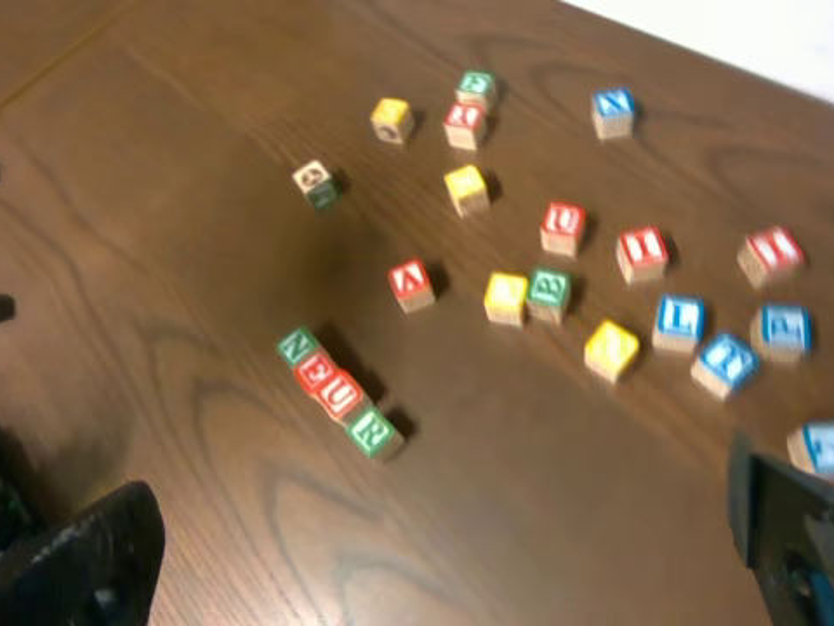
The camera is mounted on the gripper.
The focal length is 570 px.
How far is it from the cube at [727, 364] over to the green block at [297, 345]? Measure in centimeters.
Roughly 32.8 centimetres in a straight line.
Would you mind estimating how wide the cube at [727, 364] is? Measure in centimeters.
Somewhere near 3.9 centimetres.
The green block at [297, 345] is how far from the camera? Measure in centimeters.
Depth: 47.3 centimetres.
